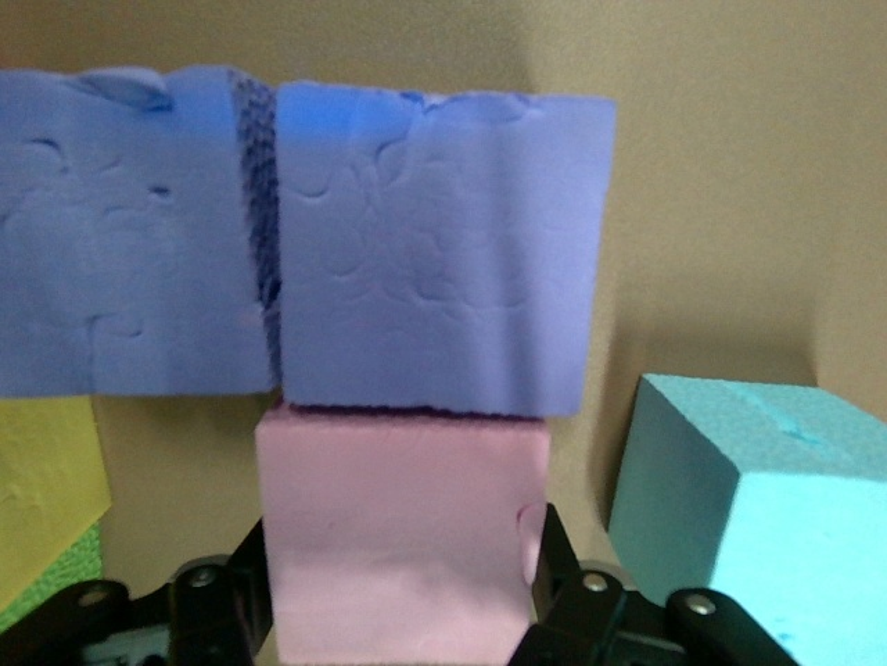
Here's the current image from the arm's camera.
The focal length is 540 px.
Operator: If objects were handed over in order from the top of the image to the bottom, which of the light blue block at (753,486) or the purple block at (441,215) would be handed over first? Return JSON.
Robot: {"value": "the purple block"}
Operator: Suppose the light blue block at (753,486) and the purple block at (441,215) swapped positions. From the camera's view, which side of the purple block at (441,215) would the light blue block at (753,486) sit on, left or right? Return JSON.
Robot: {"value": "left"}
Operator: After spinning the image half a turn, is the yellow block at (53,482) on the right-hand side? Return JSON.
Robot: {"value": "yes"}
Operator: If this photo were rotated a quarter turn clockwise, which part would the yellow block at (53,482) end up in, bottom or top? Return JSON.
Robot: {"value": "top"}
Operator: Assuming the lens faces south, is the pink block at (405,519) west or east of the light blue block at (753,486)? Return JSON.
Robot: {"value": "east"}
Operator: With a depth crop keeping only points farther than some threshold, which of the yellow block at (53,482) or the purple block at (441,215) could be kept while the other is removed? Return JSON.
Robot: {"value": "the yellow block"}
